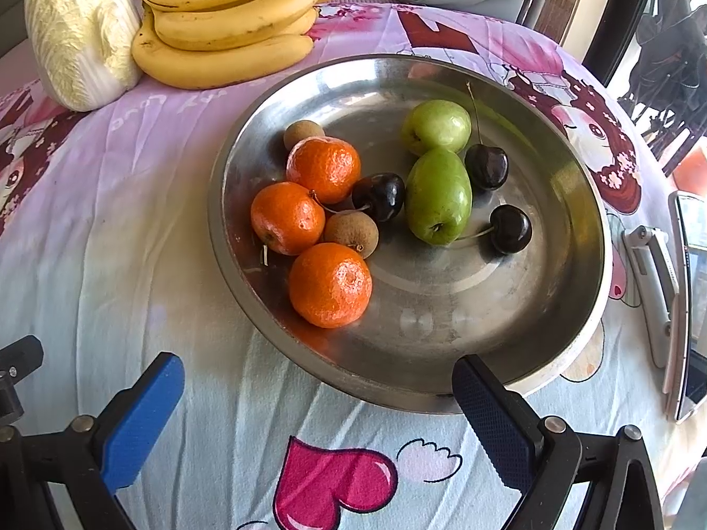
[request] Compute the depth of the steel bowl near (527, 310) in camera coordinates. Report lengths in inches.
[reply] approx. 5.9 inches
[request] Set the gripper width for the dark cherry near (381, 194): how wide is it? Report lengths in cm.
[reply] approx. 2.7 centimeters
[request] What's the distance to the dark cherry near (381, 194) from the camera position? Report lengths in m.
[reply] approx. 0.155 meters
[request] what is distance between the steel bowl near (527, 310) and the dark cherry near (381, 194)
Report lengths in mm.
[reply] approx. 104 millimeters
